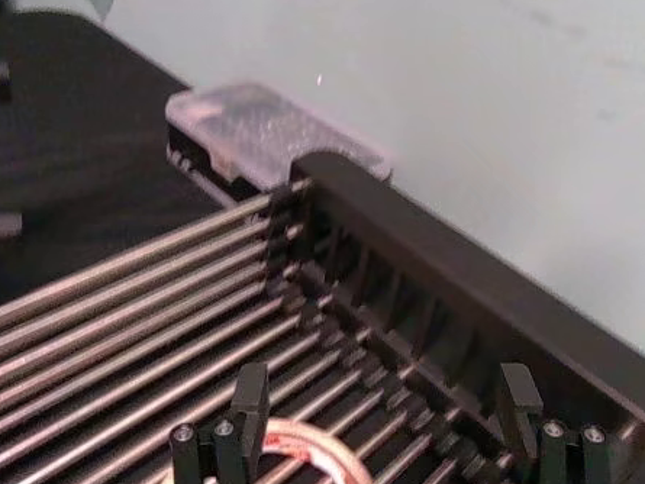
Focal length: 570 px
**Does the surface at (x=312, y=355) fall at a range of less than 500 mm from the camera?**
yes

**From this vantage point, how far off is the surface at (x=584, y=86)? Use mm.**
282 mm

**What's the depth of the surface at (x=377, y=44) in this frame? Use mm.**
374 mm

**Roughly how much farther back than the surface at (x=512, y=334) is the surface at (x=112, y=415)? Use mm.**
40 mm

